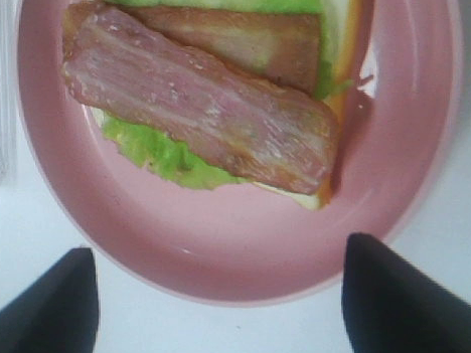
Which of the bacon strip at column 261, row 130 and the pink plate is at the greater distance from the camera? the pink plate
0.65 inches wide hole, the bacon strip at column 261, row 130 pass or not
True or false? false
Report the point-to-point distance between the pink plate at column 236, row 244 and the bacon strip at column 261, row 130. Use inches. A rough figure will do. roughly 3 inches
